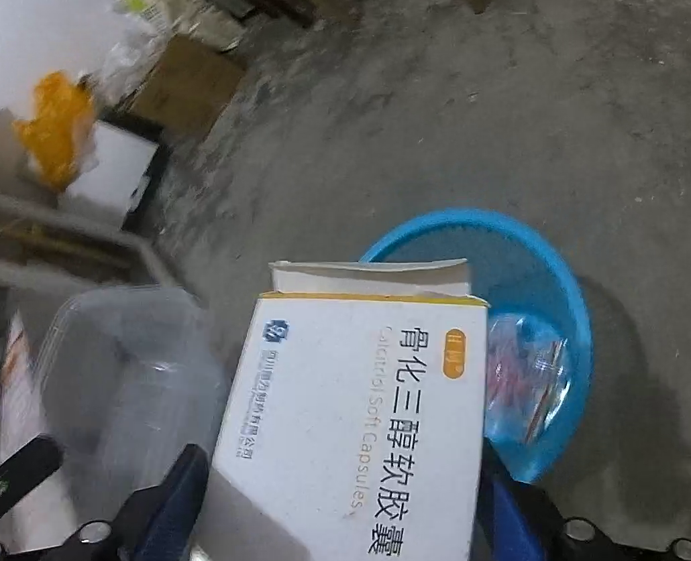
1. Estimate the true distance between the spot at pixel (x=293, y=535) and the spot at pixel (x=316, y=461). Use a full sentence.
Measured point to point, the spot at pixel (x=293, y=535) and the spot at pixel (x=316, y=461) are 2.0cm apart.
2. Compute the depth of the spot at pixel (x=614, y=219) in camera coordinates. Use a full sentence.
Seen from the camera, the spot at pixel (x=614, y=219) lies at a depth of 44.0cm.
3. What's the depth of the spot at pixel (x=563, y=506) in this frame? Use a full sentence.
Relative to the camera, the spot at pixel (x=563, y=506) sits at a depth of 38.3cm.
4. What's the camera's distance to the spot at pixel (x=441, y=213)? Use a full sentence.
The distance between the lens and the spot at pixel (x=441, y=213) is 35.6cm.
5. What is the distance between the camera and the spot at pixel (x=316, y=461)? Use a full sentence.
From the viewpoint of this photo, the spot at pixel (x=316, y=461) is 9.5cm away.
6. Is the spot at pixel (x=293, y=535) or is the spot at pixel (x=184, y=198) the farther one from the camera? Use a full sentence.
As for the spot at pixel (x=293, y=535) and the spot at pixel (x=184, y=198), the farther away is the spot at pixel (x=184, y=198).
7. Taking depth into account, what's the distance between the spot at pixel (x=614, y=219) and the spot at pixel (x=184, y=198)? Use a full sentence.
Measured in 3D, the distance from the spot at pixel (x=614, y=219) to the spot at pixel (x=184, y=198) is 117.1cm.
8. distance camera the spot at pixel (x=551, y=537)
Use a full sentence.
The spot at pixel (x=551, y=537) sits 6.6cm from the camera.
